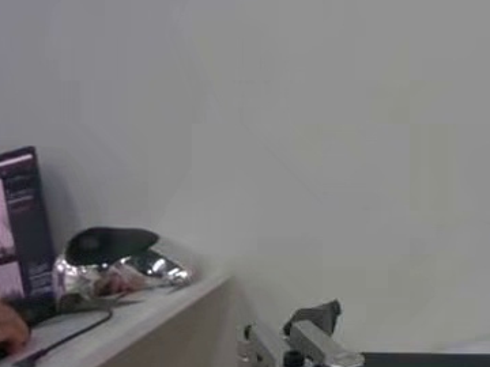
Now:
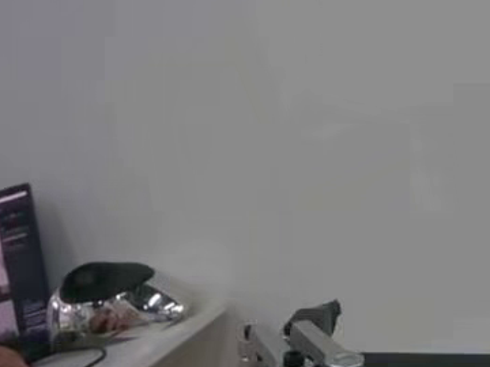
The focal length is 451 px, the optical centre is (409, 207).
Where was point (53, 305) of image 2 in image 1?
[58, 268]
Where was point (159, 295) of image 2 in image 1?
[164, 261]
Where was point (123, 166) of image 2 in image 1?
[128, 132]
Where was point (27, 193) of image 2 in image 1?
[32, 156]
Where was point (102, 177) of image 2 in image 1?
[107, 142]
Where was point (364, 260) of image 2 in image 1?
[366, 232]
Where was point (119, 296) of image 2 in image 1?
[123, 261]
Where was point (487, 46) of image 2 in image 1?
out of view
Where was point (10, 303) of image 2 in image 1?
[15, 265]
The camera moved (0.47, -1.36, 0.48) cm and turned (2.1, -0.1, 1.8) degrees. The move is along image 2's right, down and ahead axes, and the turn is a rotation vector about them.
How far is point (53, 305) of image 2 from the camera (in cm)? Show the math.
In image 1: (58, 268)
Lens distortion: too large to triangulate
Depth ~ 60.8 cm
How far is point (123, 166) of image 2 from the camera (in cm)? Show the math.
In image 1: (128, 132)
Lens distortion: small
Corrected for the turn = (128, 132) rotated by (-2.1, 0.1, -1.8) degrees = (129, 158)
Parallax in y = 158 - 166 = -8 px, too small to triangulate
Depth ~ 66.5 cm
